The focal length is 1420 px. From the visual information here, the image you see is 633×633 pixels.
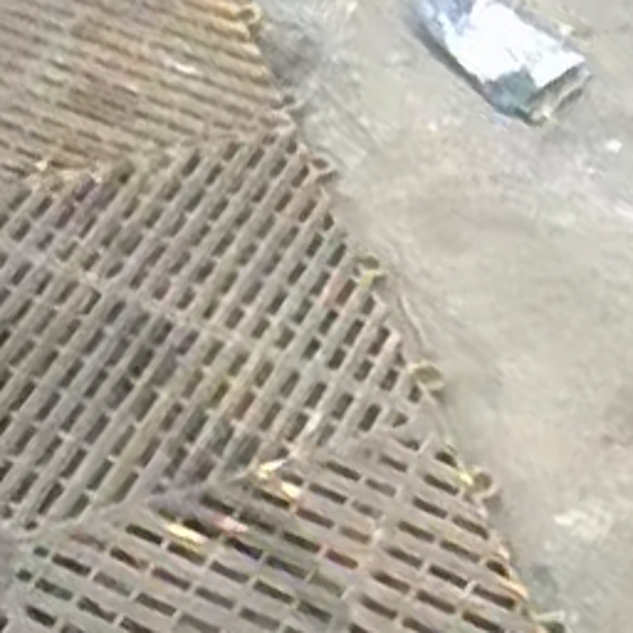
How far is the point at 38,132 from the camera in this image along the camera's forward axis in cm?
72.4

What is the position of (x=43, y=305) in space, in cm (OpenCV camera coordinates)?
(-12.8, -0.5, 65.5)

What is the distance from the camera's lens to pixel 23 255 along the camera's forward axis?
67.0 centimetres

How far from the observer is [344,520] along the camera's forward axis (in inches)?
23.42

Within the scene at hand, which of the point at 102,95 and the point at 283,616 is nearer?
the point at 283,616

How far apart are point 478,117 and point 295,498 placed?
260mm

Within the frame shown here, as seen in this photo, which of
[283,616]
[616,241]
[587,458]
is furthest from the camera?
[616,241]

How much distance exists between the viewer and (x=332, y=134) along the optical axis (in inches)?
29.26

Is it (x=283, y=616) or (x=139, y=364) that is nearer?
(x=283, y=616)

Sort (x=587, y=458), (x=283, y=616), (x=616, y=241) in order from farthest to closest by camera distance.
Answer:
(x=616, y=241) > (x=587, y=458) > (x=283, y=616)

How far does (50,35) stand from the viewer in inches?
30.18

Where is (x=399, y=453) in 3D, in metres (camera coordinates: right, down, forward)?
(0.035, 0.059, 0.613)

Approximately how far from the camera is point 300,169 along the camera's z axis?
0.718m

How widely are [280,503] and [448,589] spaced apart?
7.8cm

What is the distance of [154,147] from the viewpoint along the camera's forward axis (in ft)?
2.362

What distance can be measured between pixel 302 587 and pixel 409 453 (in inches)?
3.07

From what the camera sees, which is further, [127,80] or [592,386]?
[127,80]

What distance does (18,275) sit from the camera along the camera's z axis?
2.180 ft

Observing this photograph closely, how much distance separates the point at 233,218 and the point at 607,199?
0.633ft

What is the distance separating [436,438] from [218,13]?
0.969 ft

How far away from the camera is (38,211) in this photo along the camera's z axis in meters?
0.686

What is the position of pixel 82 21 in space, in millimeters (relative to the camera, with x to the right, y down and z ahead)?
(-128, -162, 775)

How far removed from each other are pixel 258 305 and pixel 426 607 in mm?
167
